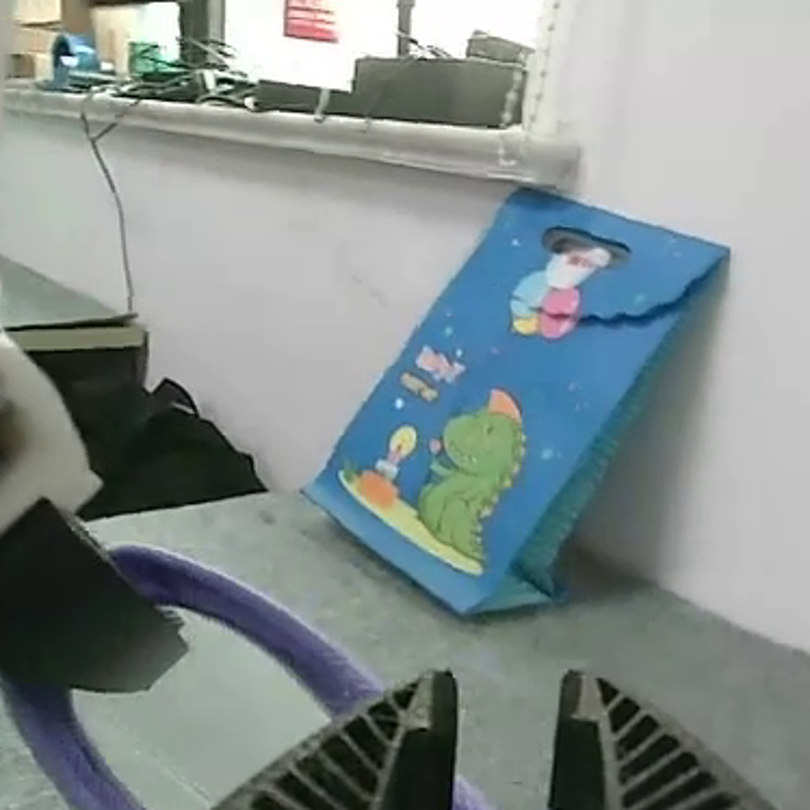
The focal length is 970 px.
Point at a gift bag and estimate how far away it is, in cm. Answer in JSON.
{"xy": [523, 397], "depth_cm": 60.2}
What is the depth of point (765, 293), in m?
0.551
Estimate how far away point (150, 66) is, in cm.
123.2
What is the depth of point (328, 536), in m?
0.658
